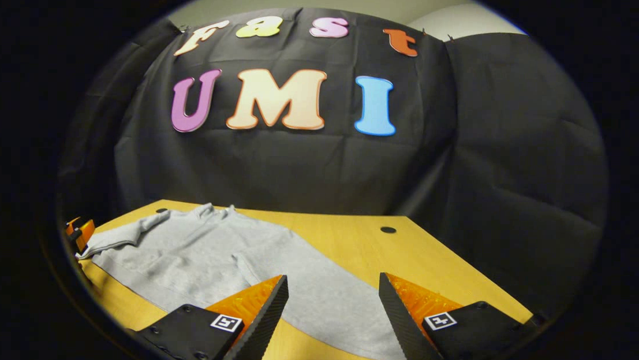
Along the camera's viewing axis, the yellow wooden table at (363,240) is 0.49 m out.
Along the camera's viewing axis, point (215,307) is 0.07 m out.
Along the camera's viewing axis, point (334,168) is 0.71 m out.
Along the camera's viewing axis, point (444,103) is 0.68 m out.
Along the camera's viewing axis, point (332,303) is 0.23 m out.
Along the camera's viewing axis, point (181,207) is 0.64 m out.
